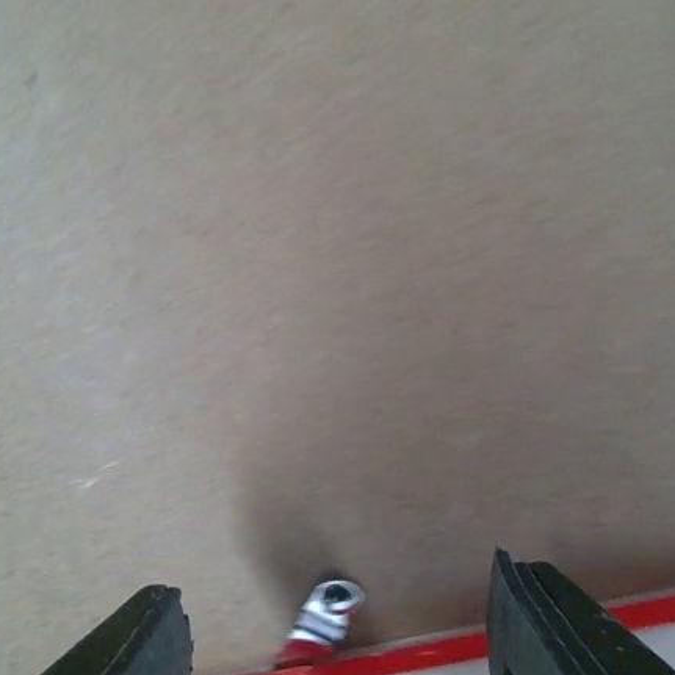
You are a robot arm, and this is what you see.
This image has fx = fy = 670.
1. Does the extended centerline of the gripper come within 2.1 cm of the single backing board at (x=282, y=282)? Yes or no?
No.
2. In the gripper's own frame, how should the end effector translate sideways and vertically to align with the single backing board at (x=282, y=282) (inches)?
Move the gripper 0.4 in to the left and 1.5 in up.
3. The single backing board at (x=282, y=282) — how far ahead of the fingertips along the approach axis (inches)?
That'd be 1.5 in.
